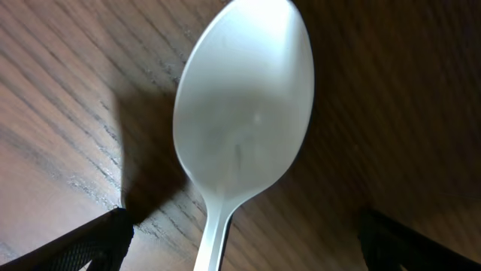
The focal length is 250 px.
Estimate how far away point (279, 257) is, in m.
0.104
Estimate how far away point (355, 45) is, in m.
0.070
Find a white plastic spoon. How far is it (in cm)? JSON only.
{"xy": [244, 97], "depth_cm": 7.0}
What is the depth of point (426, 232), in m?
0.097
